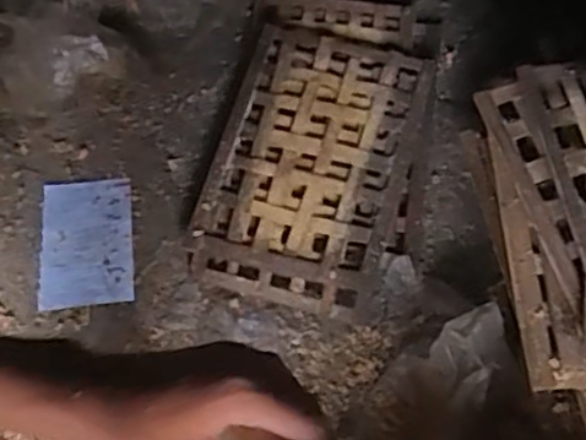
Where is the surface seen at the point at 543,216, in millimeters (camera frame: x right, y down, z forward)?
(399, -6, 1212)

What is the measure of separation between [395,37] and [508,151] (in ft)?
1.481

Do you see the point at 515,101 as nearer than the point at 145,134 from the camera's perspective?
Yes

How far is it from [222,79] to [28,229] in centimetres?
49.5

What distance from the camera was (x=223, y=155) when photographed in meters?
1.460

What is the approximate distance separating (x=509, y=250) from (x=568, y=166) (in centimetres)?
16.3

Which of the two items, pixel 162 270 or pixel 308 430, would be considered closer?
pixel 308 430

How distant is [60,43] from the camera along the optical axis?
1482mm

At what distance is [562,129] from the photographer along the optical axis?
1237 millimetres

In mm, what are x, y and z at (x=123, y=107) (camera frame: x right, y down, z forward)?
(-351, -233, 1558)

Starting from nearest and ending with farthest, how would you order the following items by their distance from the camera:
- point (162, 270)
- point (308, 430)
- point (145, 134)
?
point (308, 430)
point (162, 270)
point (145, 134)

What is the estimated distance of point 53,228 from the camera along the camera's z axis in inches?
56.44

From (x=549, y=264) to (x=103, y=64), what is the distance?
0.964 meters

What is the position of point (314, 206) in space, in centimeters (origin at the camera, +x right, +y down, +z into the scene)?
(4.0, -2.5, 141.9)

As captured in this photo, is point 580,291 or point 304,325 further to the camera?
point 304,325

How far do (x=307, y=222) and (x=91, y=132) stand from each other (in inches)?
19.29

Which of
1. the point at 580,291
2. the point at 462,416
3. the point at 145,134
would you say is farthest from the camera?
the point at 145,134

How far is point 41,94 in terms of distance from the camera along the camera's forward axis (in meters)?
1.511

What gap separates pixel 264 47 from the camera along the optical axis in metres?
1.573

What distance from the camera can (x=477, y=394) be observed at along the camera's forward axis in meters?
1.251

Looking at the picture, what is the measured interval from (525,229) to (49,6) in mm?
1056

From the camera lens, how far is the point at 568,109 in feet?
4.052

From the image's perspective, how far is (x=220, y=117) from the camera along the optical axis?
153.6 cm
